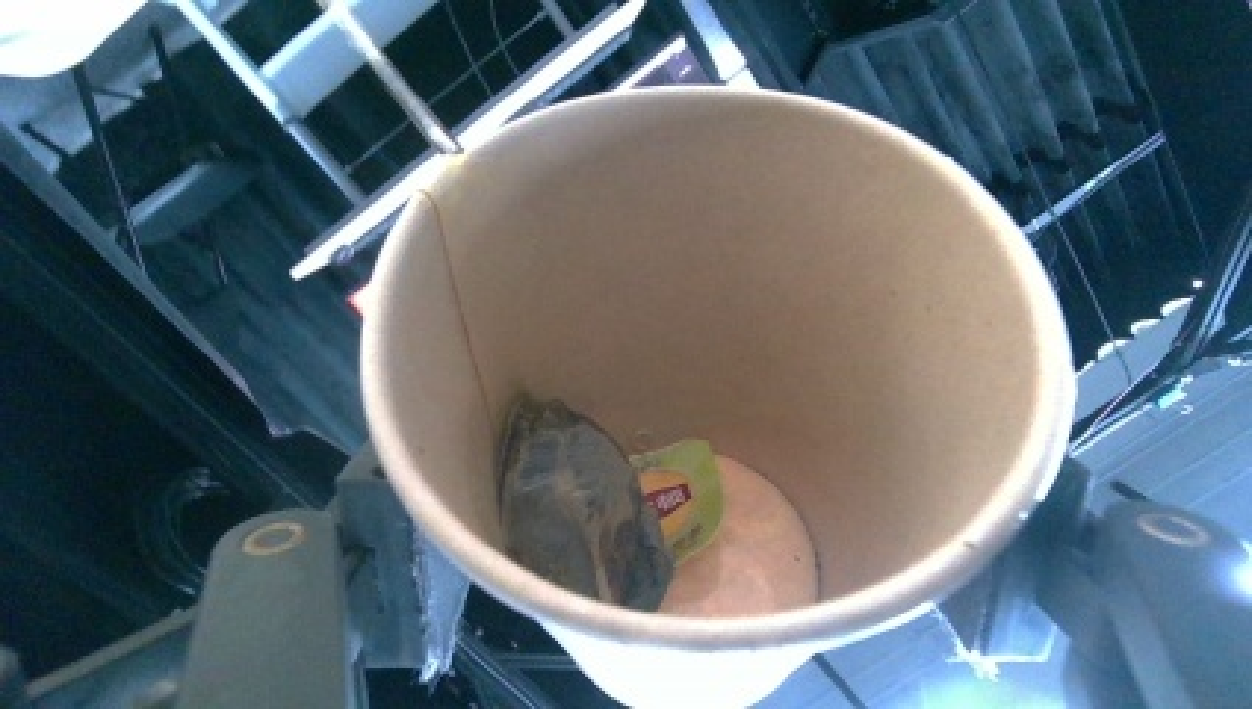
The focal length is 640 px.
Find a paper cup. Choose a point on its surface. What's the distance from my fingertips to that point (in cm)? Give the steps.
Where the fingertips would meet: pixel (675, 391), depth: about 11.2 cm
Paper cup: pixel (710, 367), depth: about 14.0 cm
Forward = object depth - fingertip depth = 14.0 - 11.2 = 2.8 cm
Right of the fingertips: about 1.0 cm
Down from the fingertips: about -0.4 cm
Total distance = sqrt(forward^2 + right^2 + down^2) = sqrt(2.8^2 + 1.0^2 + (-0.4)^2) = 3.0 cm
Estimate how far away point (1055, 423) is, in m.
0.057
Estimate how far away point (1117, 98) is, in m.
1.939
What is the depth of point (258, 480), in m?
1.186
